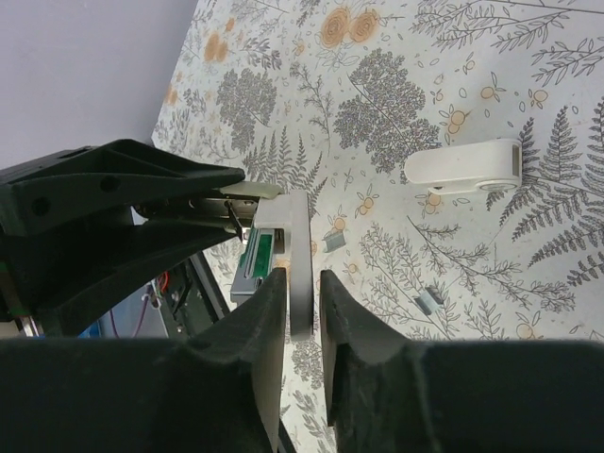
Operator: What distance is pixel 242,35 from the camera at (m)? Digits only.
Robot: 0.503
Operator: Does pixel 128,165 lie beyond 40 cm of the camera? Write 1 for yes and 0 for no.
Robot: 0
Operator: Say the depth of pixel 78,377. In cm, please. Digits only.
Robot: 3.2
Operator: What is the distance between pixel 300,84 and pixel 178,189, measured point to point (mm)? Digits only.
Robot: 248
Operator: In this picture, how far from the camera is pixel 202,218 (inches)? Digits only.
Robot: 9.1
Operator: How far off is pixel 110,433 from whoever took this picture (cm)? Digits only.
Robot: 2.9
